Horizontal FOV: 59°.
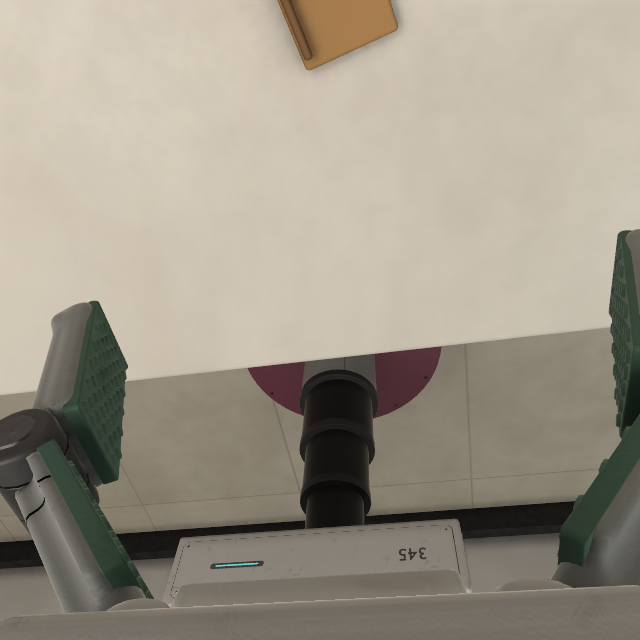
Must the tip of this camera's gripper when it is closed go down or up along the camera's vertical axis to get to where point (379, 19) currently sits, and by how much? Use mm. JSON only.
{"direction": "up", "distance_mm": 258}

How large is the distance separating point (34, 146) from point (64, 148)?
0.103 feet

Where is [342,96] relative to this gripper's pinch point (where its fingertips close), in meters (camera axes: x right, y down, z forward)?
(0.014, -0.210, 0.382)

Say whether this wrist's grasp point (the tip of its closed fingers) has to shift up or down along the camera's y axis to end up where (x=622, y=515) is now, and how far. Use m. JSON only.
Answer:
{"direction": "down", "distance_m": 0.031}

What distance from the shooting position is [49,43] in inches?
20.75

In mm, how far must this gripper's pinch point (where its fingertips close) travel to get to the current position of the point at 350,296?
507

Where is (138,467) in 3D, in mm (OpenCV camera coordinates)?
(-639, 519, 1984)

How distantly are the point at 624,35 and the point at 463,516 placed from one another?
5.865 feet

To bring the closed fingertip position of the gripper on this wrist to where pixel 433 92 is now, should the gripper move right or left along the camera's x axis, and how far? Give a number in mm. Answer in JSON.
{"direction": "right", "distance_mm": 100}

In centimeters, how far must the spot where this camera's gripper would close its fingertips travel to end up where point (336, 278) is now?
49.5

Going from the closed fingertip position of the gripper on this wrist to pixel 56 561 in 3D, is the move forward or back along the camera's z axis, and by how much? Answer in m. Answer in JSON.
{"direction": "back", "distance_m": 0.063}

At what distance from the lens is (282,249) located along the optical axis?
63.4 centimetres

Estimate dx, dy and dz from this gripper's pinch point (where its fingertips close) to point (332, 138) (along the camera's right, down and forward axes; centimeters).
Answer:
(0.5, -17.7, 40.5)

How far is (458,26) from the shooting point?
502mm

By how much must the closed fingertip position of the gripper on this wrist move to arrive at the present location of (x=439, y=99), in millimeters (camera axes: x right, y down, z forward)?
(106, -206, 379)

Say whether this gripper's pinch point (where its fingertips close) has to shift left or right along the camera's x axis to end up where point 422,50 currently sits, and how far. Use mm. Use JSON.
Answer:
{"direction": "right", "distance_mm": 86}

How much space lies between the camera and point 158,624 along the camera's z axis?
6.0 centimetres

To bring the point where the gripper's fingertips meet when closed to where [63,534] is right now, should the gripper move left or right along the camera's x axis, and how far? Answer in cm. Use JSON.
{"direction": "left", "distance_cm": 4.9}

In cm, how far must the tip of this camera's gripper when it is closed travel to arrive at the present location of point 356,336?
53.9

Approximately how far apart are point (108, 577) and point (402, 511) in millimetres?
2094
